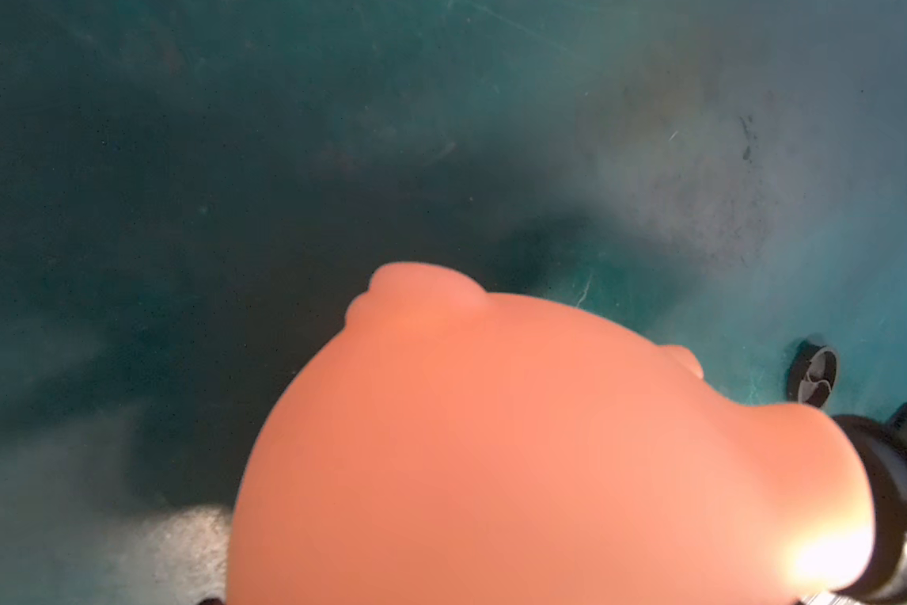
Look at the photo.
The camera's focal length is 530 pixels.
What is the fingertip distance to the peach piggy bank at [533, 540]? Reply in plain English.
approx 2.7 cm

